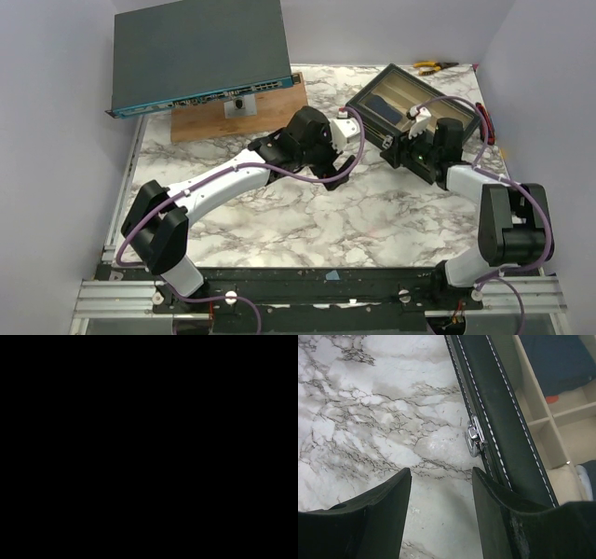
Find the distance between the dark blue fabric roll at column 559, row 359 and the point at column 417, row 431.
0.165 metres

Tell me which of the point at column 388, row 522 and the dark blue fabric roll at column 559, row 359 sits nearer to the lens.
the point at column 388, row 522

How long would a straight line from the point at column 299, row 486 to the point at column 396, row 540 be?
0.232 metres

